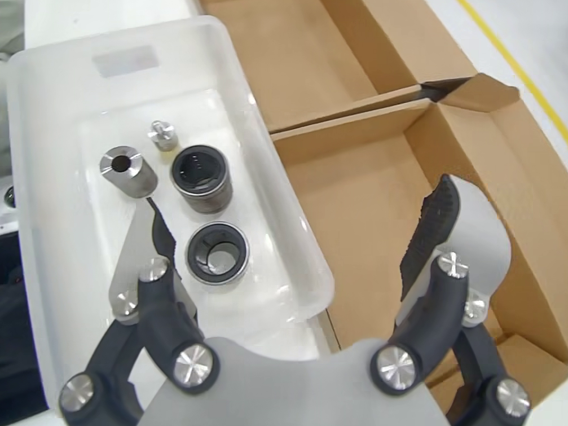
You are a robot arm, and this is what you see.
The true length of the cylinder at x=124, y=166, not its pixel size, is 2.3 inches.
Looking through the camera, the cylinder at x=124, y=166 is about 10.5 inches away.
